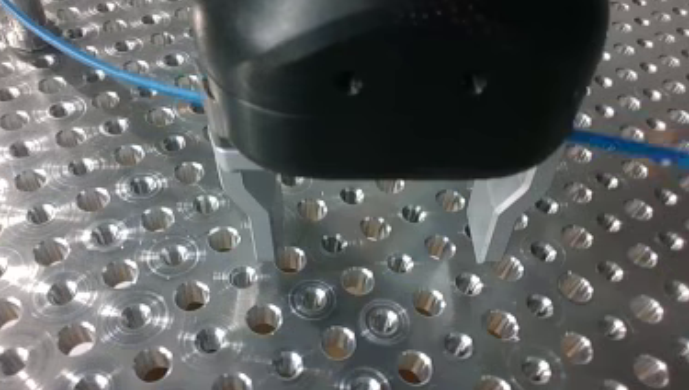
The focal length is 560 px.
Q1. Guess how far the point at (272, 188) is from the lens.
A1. ~0.139 metres

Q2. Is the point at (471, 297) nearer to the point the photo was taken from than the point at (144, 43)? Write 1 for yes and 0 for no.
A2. 1

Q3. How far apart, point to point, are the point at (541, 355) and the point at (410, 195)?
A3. ~0.061 metres

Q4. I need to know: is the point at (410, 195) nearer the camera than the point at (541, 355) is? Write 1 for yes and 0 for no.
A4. 0

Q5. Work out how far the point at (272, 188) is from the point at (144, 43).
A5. ~0.110 metres

